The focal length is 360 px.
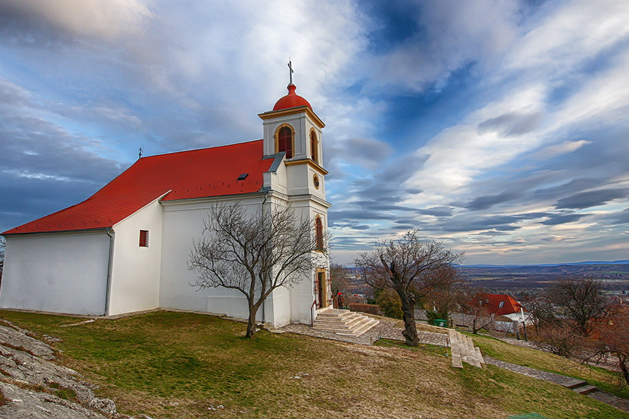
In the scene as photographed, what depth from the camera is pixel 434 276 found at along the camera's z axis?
1167 inches

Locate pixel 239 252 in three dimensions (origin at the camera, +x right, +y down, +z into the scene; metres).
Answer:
(-3.99, 2.25, 19.18)

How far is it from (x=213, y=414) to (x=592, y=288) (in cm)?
3473

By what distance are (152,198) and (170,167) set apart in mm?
4182

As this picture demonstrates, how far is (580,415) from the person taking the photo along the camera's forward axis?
1294 centimetres

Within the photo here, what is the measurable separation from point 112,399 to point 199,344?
6762 mm

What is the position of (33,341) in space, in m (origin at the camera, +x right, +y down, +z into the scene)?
(-7.39, 3.44, 9.64)

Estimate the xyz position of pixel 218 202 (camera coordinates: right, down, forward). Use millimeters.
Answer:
(-5435, -420, 20421)

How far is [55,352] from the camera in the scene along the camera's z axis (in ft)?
31.5

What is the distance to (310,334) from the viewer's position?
1818 centimetres

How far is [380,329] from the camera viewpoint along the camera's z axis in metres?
22.1

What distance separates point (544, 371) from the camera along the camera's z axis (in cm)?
1817

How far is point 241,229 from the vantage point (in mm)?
16482

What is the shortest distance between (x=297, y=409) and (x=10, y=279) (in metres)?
18.8

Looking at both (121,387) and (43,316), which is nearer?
(121,387)

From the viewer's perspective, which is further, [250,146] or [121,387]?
[250,146]

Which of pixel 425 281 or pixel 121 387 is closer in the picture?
pixel 121 387

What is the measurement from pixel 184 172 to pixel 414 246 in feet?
50.7

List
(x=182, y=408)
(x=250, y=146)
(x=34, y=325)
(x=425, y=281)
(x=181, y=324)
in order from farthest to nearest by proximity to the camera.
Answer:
(x=425, y=281) > (x=250, y=146) > (x=181, y=324) > (x=34, y=325) > (x=182, y=408)

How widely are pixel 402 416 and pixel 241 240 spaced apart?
32.7 feet

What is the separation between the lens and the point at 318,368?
12851 mm

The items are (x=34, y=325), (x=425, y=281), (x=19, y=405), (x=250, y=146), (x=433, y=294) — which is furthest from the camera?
(x=433, y=294)

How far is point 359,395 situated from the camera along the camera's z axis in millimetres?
10889
